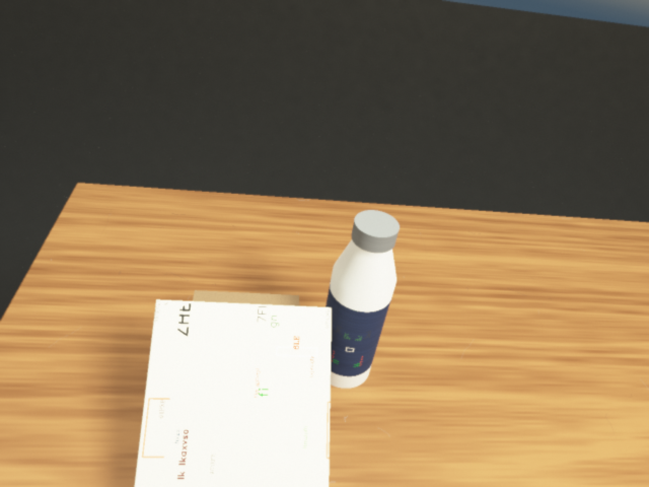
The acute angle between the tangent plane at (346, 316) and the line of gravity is 0°.
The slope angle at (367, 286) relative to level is 71°.
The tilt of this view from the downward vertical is 52°.
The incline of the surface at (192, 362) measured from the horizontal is 34°.
